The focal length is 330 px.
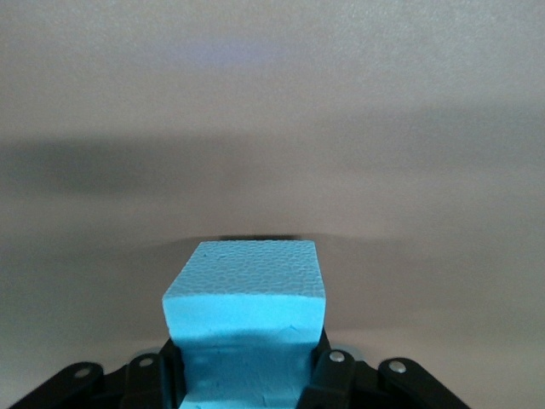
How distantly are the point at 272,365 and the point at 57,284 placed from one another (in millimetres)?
154

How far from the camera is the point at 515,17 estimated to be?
0.148 metres

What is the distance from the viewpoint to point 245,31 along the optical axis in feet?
0.493

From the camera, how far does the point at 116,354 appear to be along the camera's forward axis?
0.217 metres

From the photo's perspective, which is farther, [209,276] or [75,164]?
[75,164]

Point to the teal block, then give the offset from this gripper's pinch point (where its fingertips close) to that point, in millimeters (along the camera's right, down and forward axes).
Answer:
[245,294], offset (1, -30, -53)

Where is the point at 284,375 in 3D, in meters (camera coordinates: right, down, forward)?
(0.004, 0.061, 0.119)

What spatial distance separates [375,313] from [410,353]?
0.135ft

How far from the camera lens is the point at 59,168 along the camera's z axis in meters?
0.173

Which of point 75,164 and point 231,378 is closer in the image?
point 231,378

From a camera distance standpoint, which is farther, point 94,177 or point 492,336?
point 492,336

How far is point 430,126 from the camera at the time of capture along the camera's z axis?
0.540 ft

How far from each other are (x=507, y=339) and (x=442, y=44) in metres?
0.186

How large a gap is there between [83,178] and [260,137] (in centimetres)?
9.8

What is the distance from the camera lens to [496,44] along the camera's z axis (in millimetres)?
152

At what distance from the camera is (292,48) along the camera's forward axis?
0.501 feet

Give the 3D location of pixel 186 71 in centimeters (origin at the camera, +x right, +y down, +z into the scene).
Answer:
(-4.2, -6.4, 15.6)

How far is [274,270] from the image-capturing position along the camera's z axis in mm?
127
